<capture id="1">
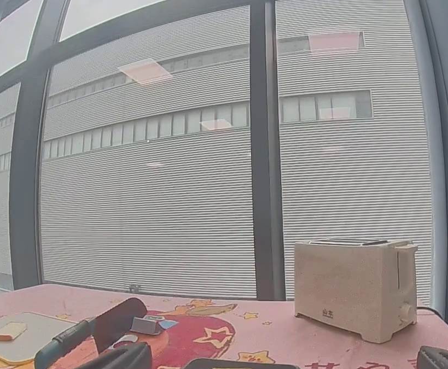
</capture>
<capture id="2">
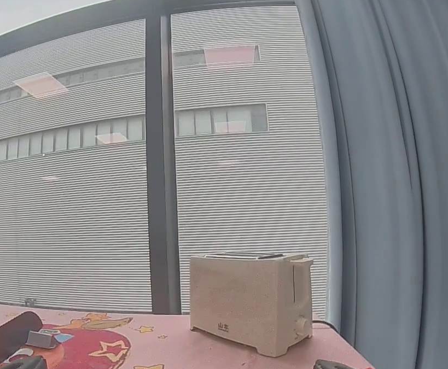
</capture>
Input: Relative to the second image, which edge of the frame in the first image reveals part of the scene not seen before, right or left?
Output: left
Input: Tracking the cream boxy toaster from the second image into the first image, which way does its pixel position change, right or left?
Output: right
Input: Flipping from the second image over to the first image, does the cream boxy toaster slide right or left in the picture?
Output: right
